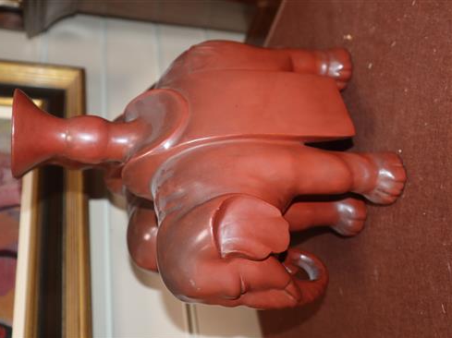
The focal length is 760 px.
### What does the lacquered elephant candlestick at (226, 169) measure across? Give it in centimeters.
20.7 cm

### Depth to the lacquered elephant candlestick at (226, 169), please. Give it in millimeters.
581 mm

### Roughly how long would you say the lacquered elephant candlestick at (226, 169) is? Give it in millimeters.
310 mm

